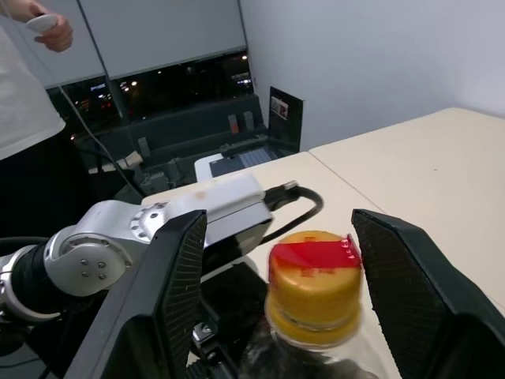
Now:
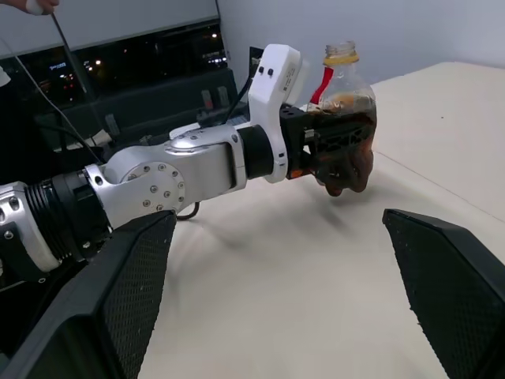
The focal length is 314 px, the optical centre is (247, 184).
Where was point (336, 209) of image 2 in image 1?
hidden
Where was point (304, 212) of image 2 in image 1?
hidden
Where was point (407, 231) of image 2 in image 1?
on the gripper
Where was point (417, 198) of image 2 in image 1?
hidden
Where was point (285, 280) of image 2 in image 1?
hidden
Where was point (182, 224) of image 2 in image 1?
hidden
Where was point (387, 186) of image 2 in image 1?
hidden
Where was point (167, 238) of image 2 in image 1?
on the gripper
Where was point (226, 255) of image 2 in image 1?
hidden
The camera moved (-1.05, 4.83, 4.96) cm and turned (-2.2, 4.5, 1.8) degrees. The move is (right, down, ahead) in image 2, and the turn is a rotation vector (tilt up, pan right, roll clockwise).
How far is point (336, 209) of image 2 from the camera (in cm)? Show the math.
In image 1: hidden, so can't triangulate
Depth ≈ 34.4 cm
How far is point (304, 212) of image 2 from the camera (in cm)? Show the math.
In image 1: hidden, so can't triangulate
Depth ≈ 35.1 cm
